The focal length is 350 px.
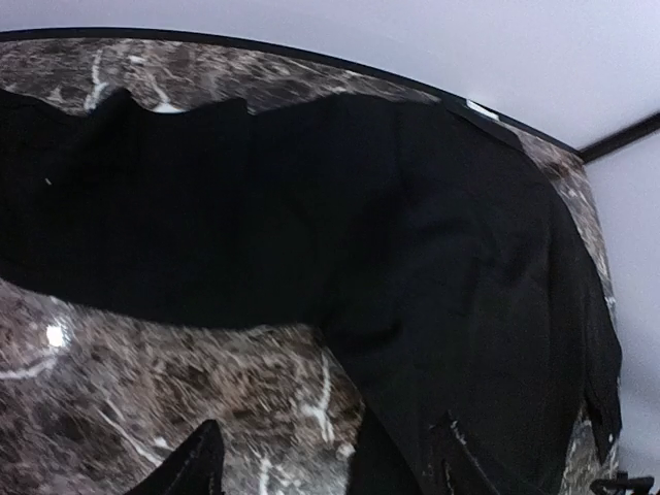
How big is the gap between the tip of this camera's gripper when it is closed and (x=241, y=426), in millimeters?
166

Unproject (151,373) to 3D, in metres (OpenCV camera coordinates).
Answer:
(-0.116, 0.085, 0.213)

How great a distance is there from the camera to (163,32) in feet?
0.928

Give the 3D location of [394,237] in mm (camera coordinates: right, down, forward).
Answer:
(67, -10, 318)

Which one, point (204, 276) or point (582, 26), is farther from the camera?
point (582, 26)

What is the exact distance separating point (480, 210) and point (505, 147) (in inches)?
4.99

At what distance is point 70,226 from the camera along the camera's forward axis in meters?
0.208

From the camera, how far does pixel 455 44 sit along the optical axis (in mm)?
356

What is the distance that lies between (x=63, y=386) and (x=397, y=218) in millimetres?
309

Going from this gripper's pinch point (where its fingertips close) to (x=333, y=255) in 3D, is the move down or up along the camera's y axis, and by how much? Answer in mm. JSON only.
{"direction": "up", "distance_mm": 49}

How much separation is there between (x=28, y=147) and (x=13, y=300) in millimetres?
118

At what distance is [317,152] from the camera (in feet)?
1.003

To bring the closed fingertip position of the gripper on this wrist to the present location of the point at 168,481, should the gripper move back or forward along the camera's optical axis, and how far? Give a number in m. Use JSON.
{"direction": "back", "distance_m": 0.034}

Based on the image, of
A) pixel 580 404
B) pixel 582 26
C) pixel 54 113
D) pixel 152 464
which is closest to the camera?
pixel 152 464

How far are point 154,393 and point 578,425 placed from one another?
0.557 m

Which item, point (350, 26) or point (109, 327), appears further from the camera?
point (350, 26)

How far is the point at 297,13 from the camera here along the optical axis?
305mm

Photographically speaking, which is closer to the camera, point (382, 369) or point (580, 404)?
point (382, 369)

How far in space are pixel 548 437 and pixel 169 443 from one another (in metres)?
0.434

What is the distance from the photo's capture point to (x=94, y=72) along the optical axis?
0.241m

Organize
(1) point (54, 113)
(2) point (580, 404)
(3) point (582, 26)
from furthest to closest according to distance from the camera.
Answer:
(2) point (580, 404) > (3) point (582, 26) > (1) point (54, 113)

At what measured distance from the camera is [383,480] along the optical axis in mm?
256

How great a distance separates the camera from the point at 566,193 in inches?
19.80

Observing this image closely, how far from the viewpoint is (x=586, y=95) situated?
0.435m

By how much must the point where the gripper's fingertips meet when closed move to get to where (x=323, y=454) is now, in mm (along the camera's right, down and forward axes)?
(-1, 107, 154)

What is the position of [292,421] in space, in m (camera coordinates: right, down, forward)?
(-0.021, 0.129, 0.244)

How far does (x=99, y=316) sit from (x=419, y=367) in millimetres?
263
